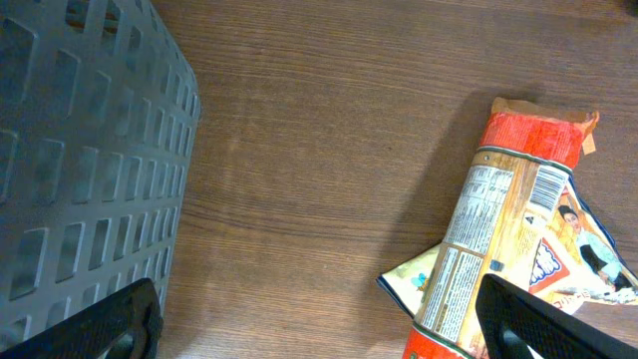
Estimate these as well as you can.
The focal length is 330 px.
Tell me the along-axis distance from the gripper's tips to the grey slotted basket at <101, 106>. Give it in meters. 0.11 m
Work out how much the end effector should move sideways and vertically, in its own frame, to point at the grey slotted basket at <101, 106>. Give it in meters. 0.12 m left, then 0.03 m up
